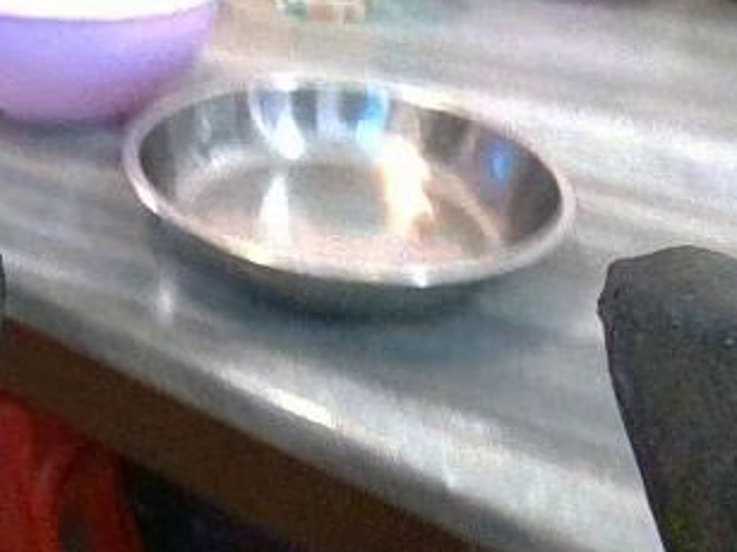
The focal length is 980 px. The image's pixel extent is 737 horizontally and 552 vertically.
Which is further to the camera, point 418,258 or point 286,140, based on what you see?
point 286,140

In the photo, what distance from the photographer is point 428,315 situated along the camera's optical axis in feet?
1.042

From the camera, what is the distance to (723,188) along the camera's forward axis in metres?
0.440

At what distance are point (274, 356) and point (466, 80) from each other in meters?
0.279

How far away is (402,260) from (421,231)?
2.0cm

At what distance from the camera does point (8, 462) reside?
628 mm

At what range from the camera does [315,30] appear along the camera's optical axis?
57.5 centimetres

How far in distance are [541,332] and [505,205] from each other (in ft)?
0.198

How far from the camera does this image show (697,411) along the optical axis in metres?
0.089

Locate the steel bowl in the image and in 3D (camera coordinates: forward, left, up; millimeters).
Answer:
(346,183), at (381, 9, 36)

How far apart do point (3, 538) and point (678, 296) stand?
0.645 m

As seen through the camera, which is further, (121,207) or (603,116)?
(603,116)

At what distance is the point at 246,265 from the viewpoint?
285 millimetres

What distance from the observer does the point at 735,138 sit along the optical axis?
0.496 m

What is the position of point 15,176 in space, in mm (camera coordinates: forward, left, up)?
(360, 136, 38)

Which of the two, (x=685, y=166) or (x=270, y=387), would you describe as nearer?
(x=270, y=387)

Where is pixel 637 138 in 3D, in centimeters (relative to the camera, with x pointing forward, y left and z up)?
(47.8, -12.3, 6.5)

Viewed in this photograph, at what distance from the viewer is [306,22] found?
0.587 meters
